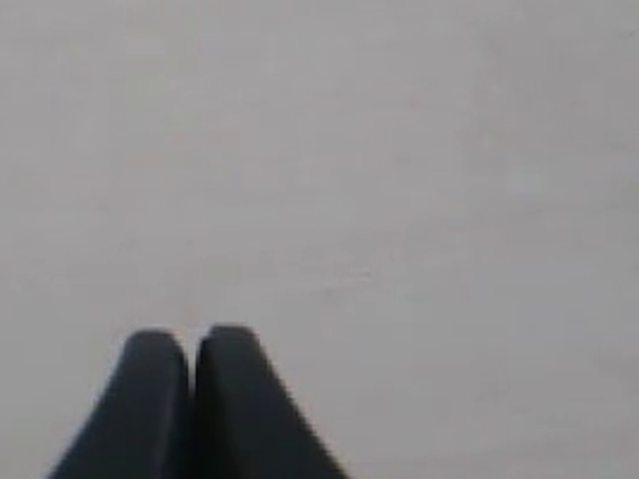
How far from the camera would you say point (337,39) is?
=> About 0.436 m from the camera.
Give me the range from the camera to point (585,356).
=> Roughly 0.326 m.
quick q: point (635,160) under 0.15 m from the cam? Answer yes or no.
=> No.
